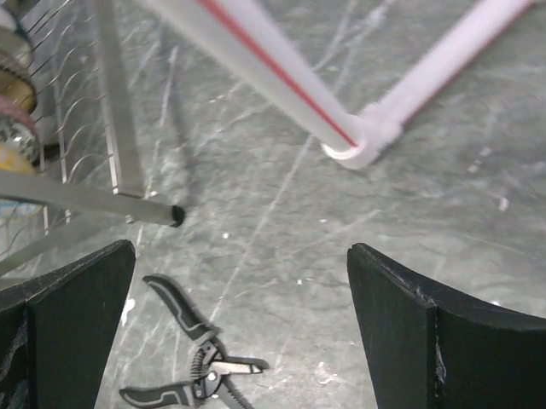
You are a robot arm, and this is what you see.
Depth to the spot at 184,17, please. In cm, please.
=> 11
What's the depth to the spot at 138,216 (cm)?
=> 34
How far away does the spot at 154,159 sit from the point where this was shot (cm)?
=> 42
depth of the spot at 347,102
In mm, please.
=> 322
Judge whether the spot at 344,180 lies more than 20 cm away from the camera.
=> yes
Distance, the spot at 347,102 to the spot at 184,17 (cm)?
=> 23
